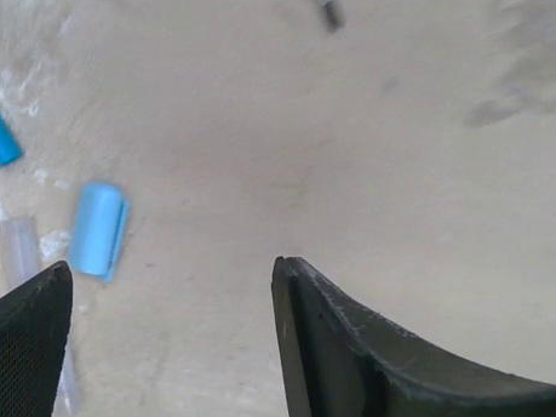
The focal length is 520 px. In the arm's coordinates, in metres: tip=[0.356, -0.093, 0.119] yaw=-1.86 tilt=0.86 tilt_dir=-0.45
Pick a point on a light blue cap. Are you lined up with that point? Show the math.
Light blue cap: pixel (103, 206)
Going straight down, the gripper lands at: (148, 230)
Gap right in the picture ≈ -0.021 m
Gap up in the picture ≈ 0.012 m
Picture right, in the arm's axes = (cos(yaw), sin(yaw)) = (cos(-1.86), sin(-1.86)) = (-0.285, -0.958)
Picture up, in the arm's axes = (-sin(yaw), cos(yaw)) = (0.958, -0.285)
Move = gap right × picture right + gap up × picture up = -0.021 × (-0.285, -0.958) + 0.012 × (0.958, -0.285) = (0.017, 0.017) m
Target = tip + move = (0.356, -0.093) + (0.017, 0.017) = (0.373, -0.076) m
Length of the move = √(0.017² + 0.017²) = 0.024 m
Lined up (within 0.02 m)? 0.024 ≥ 0.02, so no
